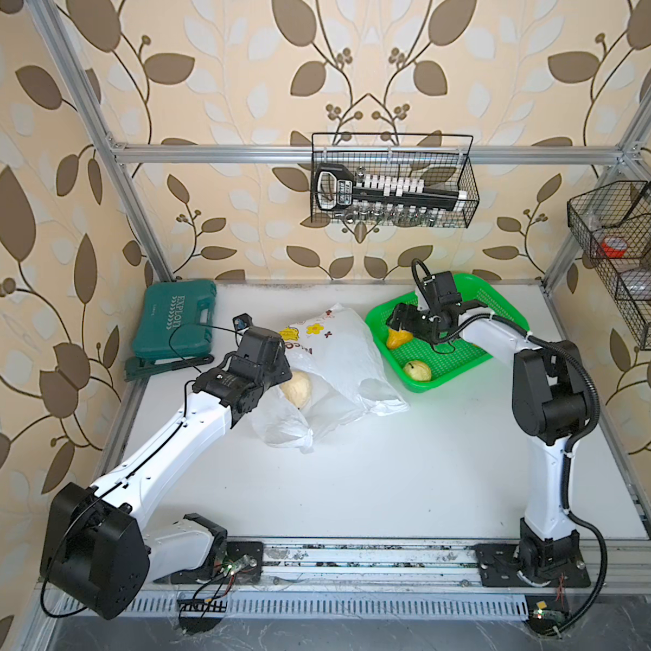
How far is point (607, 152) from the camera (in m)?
0.930
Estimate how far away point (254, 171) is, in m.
0.989
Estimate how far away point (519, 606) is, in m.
0.717
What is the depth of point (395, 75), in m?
0.828
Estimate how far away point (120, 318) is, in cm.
102.6
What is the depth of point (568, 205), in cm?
87.8
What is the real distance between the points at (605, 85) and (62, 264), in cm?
118.7
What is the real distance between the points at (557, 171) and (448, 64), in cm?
39.7
